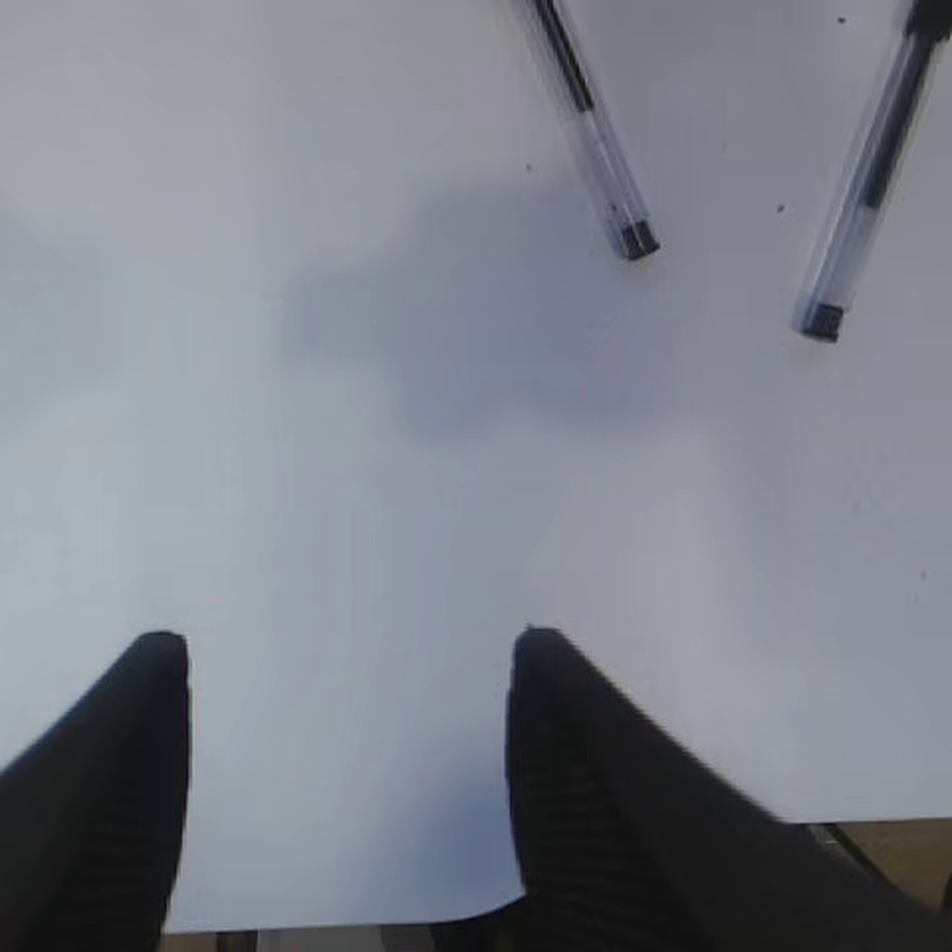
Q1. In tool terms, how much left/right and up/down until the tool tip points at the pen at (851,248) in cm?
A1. 13.6cm to the right / 2.7cm up

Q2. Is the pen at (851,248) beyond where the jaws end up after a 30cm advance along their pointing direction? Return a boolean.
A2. false

